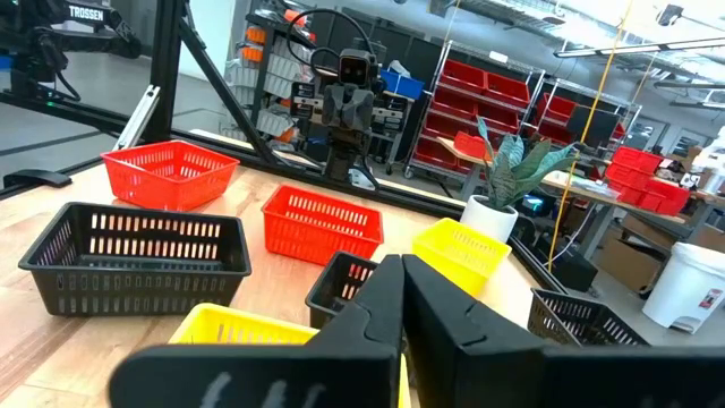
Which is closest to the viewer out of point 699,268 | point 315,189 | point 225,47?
point 315,189

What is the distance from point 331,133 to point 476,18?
13.889 ft

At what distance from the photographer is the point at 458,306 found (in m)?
0.07

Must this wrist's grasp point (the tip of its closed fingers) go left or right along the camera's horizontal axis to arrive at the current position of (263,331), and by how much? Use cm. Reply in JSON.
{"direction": "left", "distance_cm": 8.0}

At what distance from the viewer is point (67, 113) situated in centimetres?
68.8

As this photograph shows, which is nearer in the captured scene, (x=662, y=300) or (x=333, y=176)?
(x=333, y=176)

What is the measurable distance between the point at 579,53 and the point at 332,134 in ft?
14.60

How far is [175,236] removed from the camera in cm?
37.1

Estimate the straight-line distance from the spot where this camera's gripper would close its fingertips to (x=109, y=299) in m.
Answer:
0.27

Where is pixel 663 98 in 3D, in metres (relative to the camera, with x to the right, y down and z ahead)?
(3.465, -1.265, 4.208)

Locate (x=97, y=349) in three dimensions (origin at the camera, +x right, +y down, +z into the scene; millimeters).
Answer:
(-190, 102, 261)

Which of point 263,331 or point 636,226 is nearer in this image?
point 263,331

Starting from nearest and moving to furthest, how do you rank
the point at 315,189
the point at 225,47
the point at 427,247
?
the point at 427,247 < the point at 315,189 < the point at 225,47

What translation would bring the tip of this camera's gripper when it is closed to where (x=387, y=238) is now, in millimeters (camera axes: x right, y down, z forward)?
(29, 32, 487)

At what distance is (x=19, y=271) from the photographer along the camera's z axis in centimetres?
30.8

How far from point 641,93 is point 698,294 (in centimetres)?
277.0

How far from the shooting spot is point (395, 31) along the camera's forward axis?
4199 mm

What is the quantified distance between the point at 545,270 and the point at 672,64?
4.84m

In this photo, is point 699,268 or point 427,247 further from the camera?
point 699,268

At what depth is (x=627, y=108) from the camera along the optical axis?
4.15 metres

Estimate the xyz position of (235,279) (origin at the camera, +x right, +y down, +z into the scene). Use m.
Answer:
(-0.105, 0.059, 0.302)

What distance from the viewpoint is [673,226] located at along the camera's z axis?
286.1cm

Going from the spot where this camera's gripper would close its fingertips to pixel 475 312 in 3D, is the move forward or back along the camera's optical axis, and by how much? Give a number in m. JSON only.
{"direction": "back", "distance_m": 0.040}

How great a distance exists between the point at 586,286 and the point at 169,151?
300.9 centimetres

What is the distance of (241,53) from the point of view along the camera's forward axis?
8.145 feet

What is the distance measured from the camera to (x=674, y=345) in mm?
2360

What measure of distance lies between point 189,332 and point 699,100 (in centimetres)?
565.0
